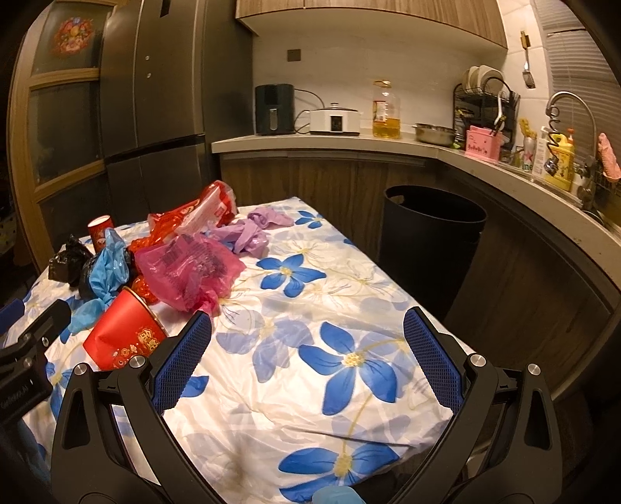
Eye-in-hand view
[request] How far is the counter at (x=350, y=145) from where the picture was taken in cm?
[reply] 87.5
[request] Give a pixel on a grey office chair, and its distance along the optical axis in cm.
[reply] no grey office chair visible
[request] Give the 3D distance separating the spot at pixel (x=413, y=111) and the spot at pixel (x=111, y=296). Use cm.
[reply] 164.2
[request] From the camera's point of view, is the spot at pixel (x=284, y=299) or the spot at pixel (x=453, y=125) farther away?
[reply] spot at pixel (x=453, y=125)
